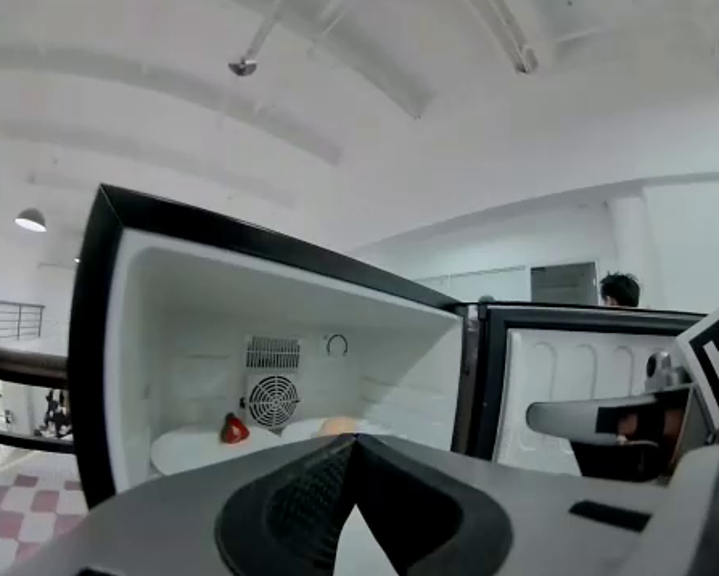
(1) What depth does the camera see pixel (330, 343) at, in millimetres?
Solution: 421 millimetres
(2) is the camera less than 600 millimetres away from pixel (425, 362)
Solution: Yes
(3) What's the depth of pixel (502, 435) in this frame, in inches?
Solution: 10.0 inches
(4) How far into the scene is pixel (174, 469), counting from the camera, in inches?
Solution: 6.2 inches
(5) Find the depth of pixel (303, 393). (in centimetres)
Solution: 37.3 centimetres
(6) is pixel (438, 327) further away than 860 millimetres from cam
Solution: No
